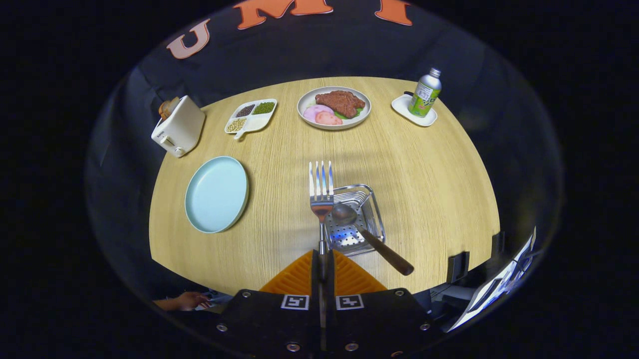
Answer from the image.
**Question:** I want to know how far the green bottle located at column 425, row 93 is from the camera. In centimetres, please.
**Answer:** 29.7 cm.

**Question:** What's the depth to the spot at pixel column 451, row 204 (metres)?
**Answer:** 0.292 m.

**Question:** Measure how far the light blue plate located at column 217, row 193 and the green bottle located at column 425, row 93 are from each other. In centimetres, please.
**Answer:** 60.8 cm.

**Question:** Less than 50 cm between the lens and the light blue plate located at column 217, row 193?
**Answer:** Yes.

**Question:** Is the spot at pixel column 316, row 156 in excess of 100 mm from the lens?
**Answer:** Yes.

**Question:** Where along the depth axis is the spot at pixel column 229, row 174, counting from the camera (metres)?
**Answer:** 0.358 m.

